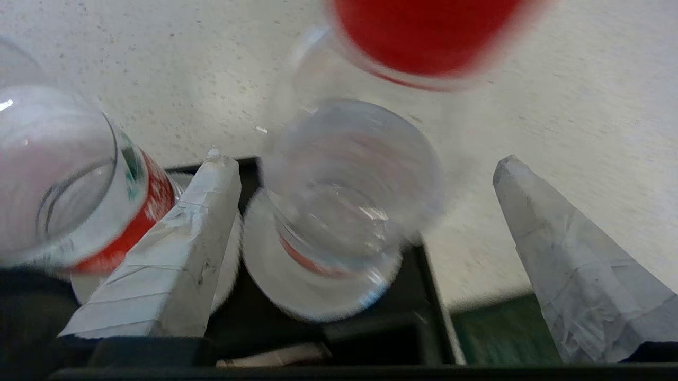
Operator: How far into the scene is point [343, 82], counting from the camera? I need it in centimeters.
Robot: 25.6 cm
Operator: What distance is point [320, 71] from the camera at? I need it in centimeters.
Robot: 26.0 cm
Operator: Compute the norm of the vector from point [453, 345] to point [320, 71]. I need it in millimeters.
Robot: 213 mm
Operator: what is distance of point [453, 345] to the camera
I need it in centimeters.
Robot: 21.2 cm
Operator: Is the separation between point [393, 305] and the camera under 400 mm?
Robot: yes
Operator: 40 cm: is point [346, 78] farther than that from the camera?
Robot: no
